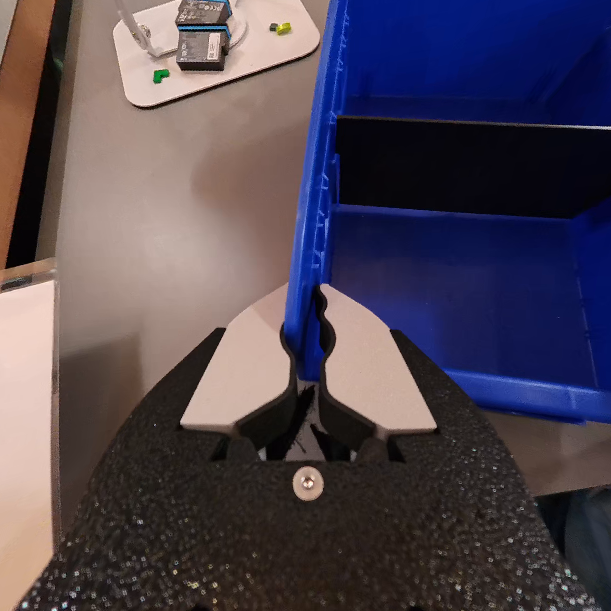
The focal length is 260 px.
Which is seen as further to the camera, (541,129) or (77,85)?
(77,85)

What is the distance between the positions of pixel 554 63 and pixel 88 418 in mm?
470

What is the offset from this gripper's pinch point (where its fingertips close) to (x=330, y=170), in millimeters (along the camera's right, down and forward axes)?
(15, -76, 18)

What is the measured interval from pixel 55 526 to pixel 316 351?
0.162m

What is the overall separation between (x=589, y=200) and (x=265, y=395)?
260 millimetres

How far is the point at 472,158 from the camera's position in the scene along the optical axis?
0.168 m

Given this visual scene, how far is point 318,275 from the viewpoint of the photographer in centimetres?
13.8

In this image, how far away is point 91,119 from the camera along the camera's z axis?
0.922 ft

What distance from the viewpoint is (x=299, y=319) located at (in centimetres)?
10.4

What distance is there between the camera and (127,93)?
0.927 ft

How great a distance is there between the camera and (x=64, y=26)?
0.340 meters

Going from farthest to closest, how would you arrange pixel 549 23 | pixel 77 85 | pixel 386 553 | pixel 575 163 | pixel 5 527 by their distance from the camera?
pixel 77 85 → pixel 549 23 → pixel 575 163 → pixel 5 527 → pixel 386 553

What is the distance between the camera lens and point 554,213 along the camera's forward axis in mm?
199

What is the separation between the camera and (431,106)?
252mm

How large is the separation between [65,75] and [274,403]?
0.472 m

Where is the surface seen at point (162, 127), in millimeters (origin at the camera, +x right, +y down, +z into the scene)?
(-151, -187, 270)

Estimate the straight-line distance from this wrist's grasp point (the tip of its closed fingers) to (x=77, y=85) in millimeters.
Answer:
394

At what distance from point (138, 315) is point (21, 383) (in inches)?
3.05

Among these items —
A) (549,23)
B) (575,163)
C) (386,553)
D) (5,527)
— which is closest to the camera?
(386,553)

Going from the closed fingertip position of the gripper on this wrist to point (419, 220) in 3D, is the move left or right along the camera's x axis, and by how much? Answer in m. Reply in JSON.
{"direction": "right", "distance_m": 0.095}

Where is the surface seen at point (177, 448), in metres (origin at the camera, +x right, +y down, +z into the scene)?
(-0.029, 0.033, 0.059)

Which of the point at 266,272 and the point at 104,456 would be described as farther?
the point at 266,272

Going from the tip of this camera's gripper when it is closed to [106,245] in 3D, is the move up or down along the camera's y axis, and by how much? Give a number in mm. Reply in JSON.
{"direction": "up", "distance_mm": 45}

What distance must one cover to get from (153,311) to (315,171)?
172mm

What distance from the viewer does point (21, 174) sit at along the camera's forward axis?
239 mm

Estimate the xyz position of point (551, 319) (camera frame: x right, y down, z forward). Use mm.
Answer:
(176, 10, 184)

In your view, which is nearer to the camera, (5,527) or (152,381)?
(5,527)
